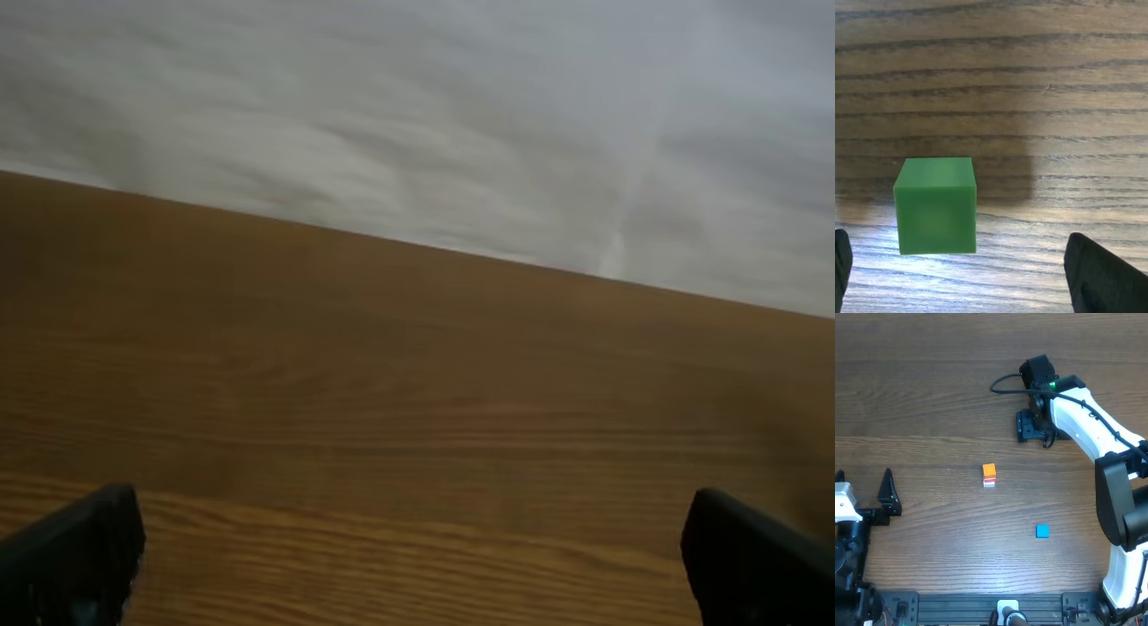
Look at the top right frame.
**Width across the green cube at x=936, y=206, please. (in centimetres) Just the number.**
2.6

